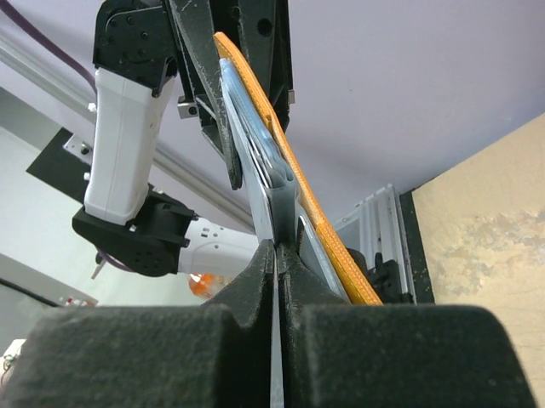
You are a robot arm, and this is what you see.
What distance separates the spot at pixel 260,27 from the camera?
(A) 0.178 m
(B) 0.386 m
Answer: A
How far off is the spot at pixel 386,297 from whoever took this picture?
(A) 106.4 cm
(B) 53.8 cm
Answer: B
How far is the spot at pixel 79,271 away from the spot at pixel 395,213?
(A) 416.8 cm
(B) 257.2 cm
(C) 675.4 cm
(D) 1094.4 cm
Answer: B
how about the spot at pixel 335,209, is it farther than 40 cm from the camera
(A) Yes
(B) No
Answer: A
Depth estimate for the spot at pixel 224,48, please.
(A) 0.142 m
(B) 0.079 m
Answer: A
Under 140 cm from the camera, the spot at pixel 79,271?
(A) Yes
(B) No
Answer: B
